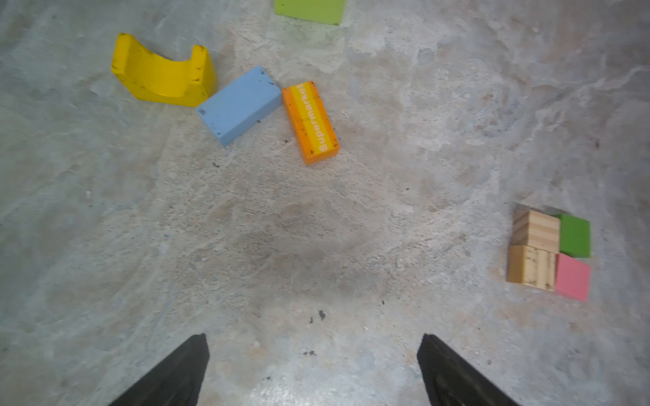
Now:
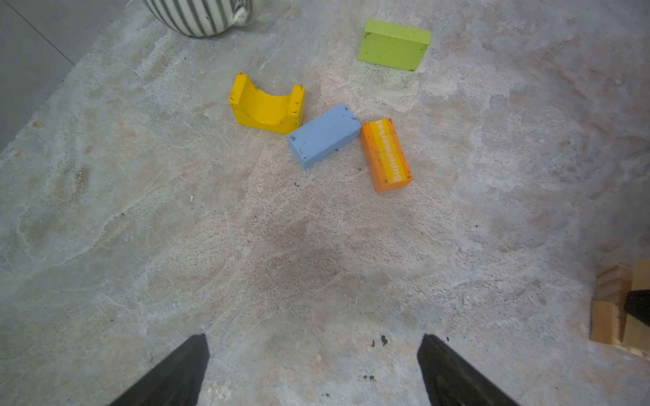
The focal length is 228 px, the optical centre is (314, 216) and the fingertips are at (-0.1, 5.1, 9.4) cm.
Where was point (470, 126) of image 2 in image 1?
[399, 84]
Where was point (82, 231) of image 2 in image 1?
out of view
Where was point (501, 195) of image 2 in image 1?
[430, 155]
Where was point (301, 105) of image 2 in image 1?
[205, 71]
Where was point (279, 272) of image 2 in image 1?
[205, 264]
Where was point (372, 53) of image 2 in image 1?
[289, 4]
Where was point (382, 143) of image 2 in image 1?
[305, 110]
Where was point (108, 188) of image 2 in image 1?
out of view
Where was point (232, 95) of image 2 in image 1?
[114, 62]
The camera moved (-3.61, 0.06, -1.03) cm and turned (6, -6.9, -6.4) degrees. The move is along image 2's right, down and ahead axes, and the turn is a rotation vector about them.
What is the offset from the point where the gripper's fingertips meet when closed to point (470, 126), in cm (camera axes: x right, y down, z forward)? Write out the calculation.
In image 1: (399, 84)
Lens distortion: small
Corrected for the turn = (399, 84) rotated by (-6, 6.9, 6.4) degrees = (440, 119)
Shift in x = 440 − 470 = -30 px
Pixels from centre = 440 − 314 = 126 px
Depth = (focal length × move right − pixels from centre × move ahead) ÷ shift = (228 × (-3.61) − 126 × (-1.03)) ÷ (-30) = (-823.08 − (-129.78)) ÷ (-30) = -693.3 ÷ (-30) = 23.1 cm
Right of the camera ≈ 15.9 cm
Down from the camera ≈ -8.6 cm
Offset = (right, down, depth) − fingertips = (15.9, -8.6, 23.1) − (-0.1, 5.1, 9.4) = (16.0, -13.7, 13.7) cm
Between the fingers? no
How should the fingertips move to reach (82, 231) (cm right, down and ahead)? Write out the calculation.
In image 1: out of view, so can't triangulate
Depth by eye ≈ 18.5 cm
Right of the camera = (x − centre x) × depth ÷ focal length = (82 − 314) × 18.5 ÷ 228 = -18.8 cm
Down from the camera = (y − centre y) × depth ÷ focal length = (231 − 216) × 18.5 ÷ 228 = 1.2 cm
Offset = (right, down, depth) − fingertips = (-18.8, 1.2, 18.5) − (-0.1, 5.1, 9.4) = (-18.7, -3.9, 9.1) cm
Between the fingers? no
